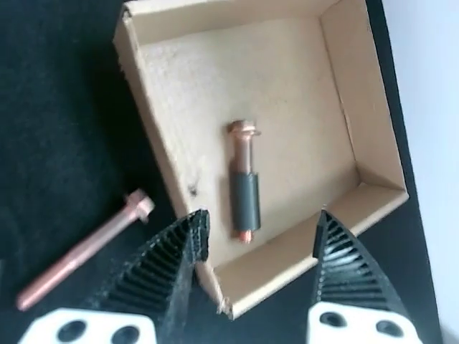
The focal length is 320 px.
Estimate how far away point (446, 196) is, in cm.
34.5
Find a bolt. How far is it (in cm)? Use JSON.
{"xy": [139, 206], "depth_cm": 18.4}
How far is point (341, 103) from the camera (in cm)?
28.5
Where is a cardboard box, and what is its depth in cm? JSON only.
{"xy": [287, 64], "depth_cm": 25.5}
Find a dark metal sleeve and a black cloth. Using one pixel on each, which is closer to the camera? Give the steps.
Dark metal sleeve: at (242, 183), depth: about 22.3 cm
Black cloth: at (75, 152), depth: about 18.2 cm
Depths: 18.2 < 22.3
Answer: black cloth
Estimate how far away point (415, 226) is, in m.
0.363
